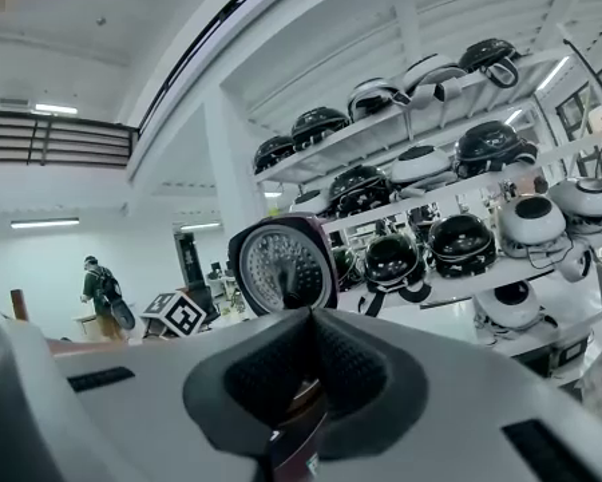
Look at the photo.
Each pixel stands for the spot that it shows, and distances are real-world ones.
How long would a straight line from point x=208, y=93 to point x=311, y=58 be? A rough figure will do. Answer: ~3 ft
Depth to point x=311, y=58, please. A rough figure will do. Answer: ~4 ft
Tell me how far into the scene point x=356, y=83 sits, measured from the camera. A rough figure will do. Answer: ~6 ft
